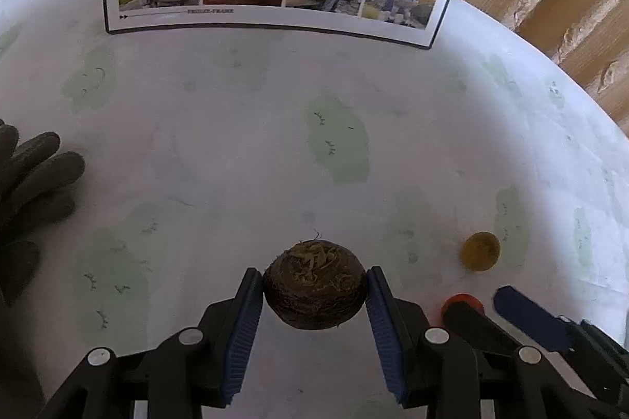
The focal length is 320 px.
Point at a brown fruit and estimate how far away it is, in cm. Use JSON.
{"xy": [314, 283], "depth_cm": 10.9}
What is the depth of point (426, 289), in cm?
17.8
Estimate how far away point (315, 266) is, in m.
0.113
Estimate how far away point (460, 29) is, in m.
0.306
